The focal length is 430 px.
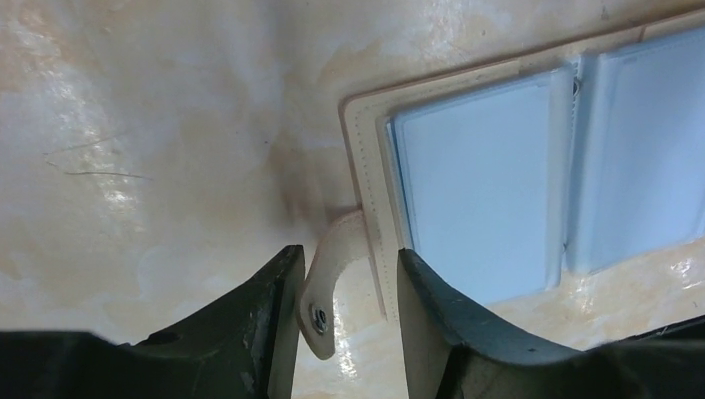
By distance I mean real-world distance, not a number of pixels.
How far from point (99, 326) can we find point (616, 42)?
0.210 metres

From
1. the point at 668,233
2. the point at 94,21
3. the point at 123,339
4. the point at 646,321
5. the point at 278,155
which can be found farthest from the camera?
the point at 646,321

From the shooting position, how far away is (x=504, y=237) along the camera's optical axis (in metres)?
0.171

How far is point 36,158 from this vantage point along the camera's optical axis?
125 millimetres

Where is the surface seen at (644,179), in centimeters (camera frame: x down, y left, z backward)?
(-0.8, -11.5, -17.1)

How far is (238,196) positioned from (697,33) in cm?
16.4

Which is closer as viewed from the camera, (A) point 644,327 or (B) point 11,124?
(B) point 11,124

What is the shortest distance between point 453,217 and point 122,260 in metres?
0.119

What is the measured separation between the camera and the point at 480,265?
176 millimetres

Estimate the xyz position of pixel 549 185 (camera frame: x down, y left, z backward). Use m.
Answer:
(-0.005, -0.075, -0.165)

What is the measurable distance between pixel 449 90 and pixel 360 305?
3.73 inches

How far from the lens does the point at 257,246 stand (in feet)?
0.515

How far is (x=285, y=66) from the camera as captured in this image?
0.128 m

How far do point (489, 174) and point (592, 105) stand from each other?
0.042 metres

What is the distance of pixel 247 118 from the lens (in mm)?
133

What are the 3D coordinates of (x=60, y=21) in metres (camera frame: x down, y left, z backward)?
(-0.046, 0.076, -0.110)

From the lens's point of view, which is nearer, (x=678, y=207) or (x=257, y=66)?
(x=257, y=66)

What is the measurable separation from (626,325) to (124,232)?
0.817ft

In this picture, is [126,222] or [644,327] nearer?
[126,222]

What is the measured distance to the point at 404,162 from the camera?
0.148 metres

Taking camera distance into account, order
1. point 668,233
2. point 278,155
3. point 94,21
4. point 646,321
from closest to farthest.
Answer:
1. point 94,21
2. point 278,155
3. point 668,233
4. point 646,321

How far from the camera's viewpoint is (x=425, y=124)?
14.0cm

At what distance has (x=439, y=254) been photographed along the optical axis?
17.0 centimetres
